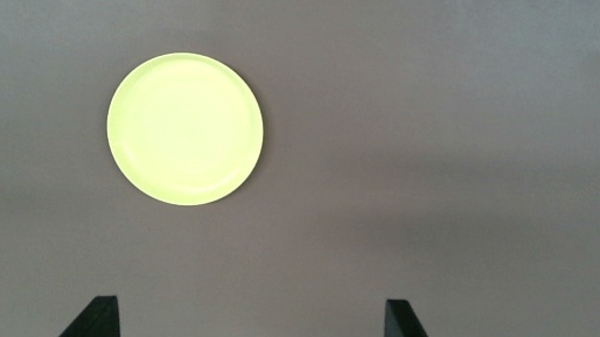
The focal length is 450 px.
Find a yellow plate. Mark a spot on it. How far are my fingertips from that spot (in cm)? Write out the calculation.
Where the fingertips would meet: at (256, 310), depth ≈ 16.4 cm
Yellow plate: at (183, 116), depth ≈ 55.0 cm
Ahead = object depth - fingertip depth = 55.0 - 16.4 = 38.6 cm
Right of the fingertips ≈ -11.4 cm
Down from the fingertips ≈ -9.7 cm
Distance = √(ahead² + right² + down²) = √(38.6² + (-11.4)² + (-9.7)²) = 41.4 cm
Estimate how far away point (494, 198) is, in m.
0.590
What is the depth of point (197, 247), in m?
0.587
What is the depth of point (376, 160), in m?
0.574
